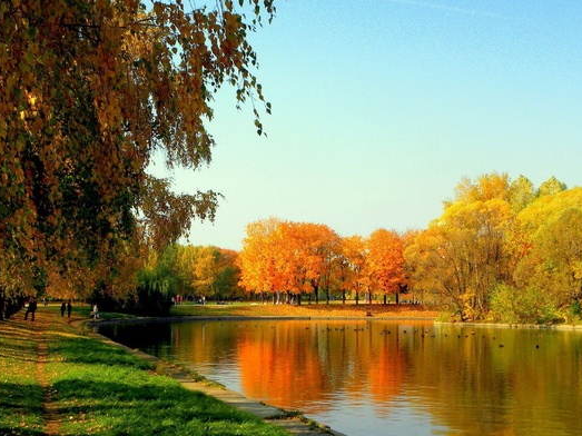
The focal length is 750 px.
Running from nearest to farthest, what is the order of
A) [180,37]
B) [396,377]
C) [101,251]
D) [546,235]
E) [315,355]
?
[180,37] → [101,251] → [396,377] → [315,355] → [546,235]

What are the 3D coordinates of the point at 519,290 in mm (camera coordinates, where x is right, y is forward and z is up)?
(19894, 66424, -6369)

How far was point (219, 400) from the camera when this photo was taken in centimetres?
1713

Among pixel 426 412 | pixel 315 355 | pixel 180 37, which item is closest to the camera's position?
pixel 180 37

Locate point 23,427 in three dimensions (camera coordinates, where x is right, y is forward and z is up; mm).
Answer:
(-4426, 12187, -3479)

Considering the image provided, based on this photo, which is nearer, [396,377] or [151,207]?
[151,207]

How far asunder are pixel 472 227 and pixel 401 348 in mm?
35338

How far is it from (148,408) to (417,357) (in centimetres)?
2446

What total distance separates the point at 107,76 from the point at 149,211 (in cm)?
1709

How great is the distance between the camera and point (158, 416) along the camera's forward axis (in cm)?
1404

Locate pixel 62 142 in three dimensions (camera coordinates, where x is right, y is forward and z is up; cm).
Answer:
(-282, 912, 93)

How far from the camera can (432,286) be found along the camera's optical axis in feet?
236

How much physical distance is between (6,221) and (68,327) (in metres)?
41.5

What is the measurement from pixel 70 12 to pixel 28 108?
35.8 inches

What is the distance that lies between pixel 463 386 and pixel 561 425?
24.1ft

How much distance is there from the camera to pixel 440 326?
68.8m

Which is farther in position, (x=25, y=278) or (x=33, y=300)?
(x=33, y=300)

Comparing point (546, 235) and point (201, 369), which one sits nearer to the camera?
point (201, 369)

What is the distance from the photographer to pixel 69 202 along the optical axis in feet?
37.5

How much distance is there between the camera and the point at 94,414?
46.6 feet

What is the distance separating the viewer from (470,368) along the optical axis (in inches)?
1264

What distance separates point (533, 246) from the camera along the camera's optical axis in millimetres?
71580

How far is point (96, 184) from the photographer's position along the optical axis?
10975mm
